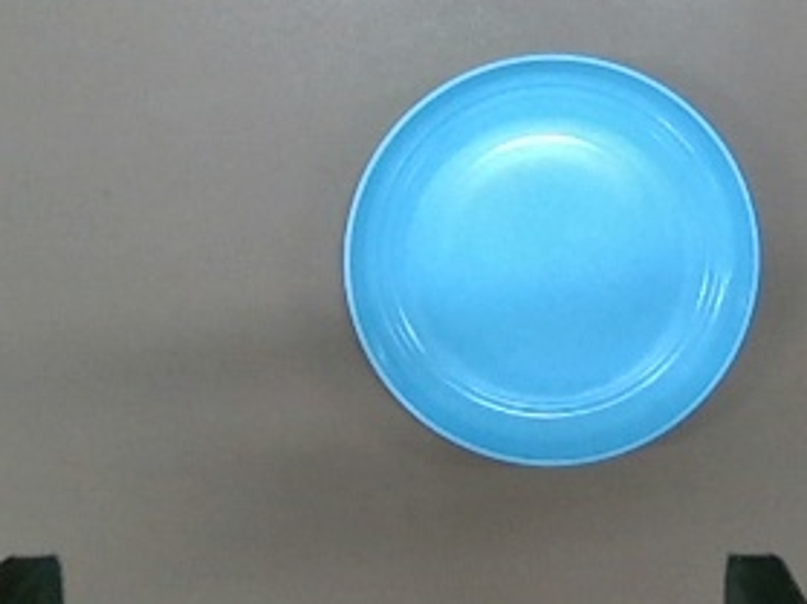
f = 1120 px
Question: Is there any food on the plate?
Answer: No, the plate is empty.

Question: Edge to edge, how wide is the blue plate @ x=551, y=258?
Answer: Around 198 millimetres, I'd say.

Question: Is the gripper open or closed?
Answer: The gripper is open, with its two fingers far apart.

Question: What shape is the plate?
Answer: The plate is round.

